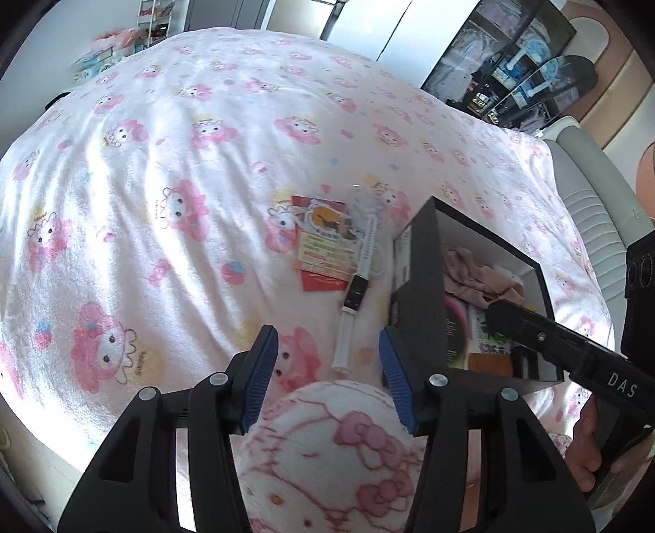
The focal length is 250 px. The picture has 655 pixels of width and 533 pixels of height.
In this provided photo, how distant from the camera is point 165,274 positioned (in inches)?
8.98

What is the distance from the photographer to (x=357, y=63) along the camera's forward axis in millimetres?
741

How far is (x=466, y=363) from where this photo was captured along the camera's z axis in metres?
0.270

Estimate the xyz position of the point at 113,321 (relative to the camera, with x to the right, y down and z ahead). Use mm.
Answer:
(-207, 52, 175)

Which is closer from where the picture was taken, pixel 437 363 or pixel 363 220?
pixel 437 363

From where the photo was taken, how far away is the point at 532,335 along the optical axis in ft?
0.322

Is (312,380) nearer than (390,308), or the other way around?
(312,380)

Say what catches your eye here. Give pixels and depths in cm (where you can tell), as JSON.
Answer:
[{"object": "grey headboard", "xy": [598, 205]}, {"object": "pink cartoon-print quilt", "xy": [163, 184], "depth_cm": 26.6}, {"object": "white smartwatch", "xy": [356, 286], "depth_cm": 30.8}]

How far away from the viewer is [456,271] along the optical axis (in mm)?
327

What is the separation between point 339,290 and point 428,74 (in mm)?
1955

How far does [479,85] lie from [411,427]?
2.266 meters

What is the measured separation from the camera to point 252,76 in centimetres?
47.7

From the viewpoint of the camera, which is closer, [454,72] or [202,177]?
[202,177]

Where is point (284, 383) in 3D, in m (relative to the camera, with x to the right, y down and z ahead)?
(-0.042, 0.116, 0.230)

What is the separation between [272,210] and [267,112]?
24.6 cm

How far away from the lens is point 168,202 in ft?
0.854

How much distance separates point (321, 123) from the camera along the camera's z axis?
0.450 metres

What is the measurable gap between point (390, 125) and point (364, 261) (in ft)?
1.458
